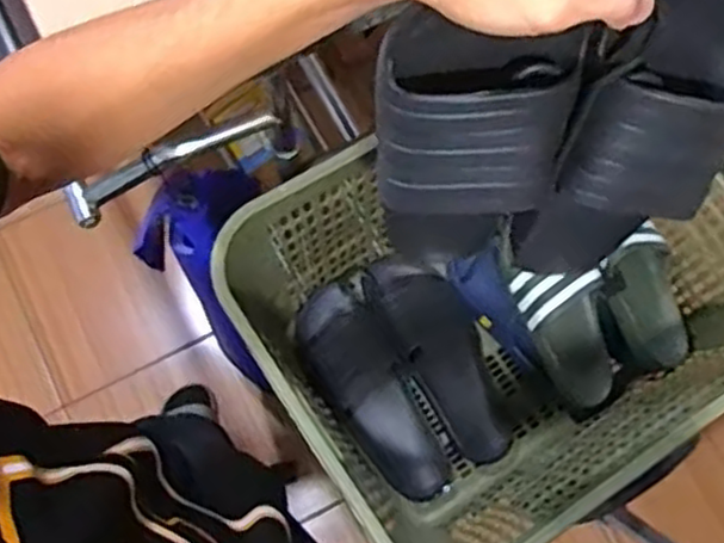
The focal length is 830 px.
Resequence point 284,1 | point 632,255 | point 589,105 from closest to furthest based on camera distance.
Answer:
point 284,1 < point 589,105 < point 632,255

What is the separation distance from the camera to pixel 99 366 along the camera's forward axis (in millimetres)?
1695

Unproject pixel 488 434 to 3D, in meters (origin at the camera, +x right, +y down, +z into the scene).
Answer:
(0.160, 0.206, 1.049)

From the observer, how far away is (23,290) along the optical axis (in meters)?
1.697

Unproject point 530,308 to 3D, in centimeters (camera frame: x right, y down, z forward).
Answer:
(20.0, 4.4, 98.8)

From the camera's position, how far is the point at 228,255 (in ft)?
2.745

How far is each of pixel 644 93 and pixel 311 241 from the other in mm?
554

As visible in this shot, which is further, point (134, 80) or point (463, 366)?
point (463, 366)

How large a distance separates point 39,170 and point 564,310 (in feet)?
2.260

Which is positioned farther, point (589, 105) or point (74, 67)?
point (589, 105)

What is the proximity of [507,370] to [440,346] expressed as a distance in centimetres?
10.0

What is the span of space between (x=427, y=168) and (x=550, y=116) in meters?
0.075

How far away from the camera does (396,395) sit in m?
1.041

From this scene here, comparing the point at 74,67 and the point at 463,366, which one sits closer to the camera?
the point at 74,67

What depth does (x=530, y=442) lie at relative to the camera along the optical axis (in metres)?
1.059

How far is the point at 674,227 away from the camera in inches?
39.93

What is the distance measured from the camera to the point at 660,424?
833mm

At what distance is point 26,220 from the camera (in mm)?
1684

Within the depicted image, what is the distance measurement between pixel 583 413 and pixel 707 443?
2.398 feet

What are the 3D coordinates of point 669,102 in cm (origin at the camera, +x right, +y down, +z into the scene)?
(16.7, -9.2, 45.2)

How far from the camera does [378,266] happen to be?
3.575 feet

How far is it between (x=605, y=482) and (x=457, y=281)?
37.5 cm

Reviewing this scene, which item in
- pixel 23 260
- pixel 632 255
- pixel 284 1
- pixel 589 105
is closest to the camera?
pixel 284 1
